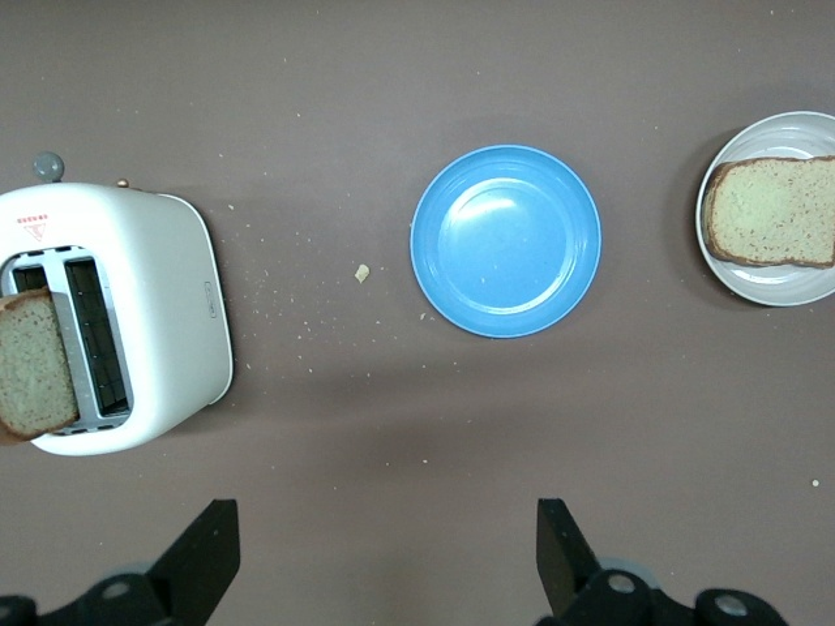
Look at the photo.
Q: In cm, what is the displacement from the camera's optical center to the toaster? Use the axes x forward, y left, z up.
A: (39.5, 23.5, 4.8)
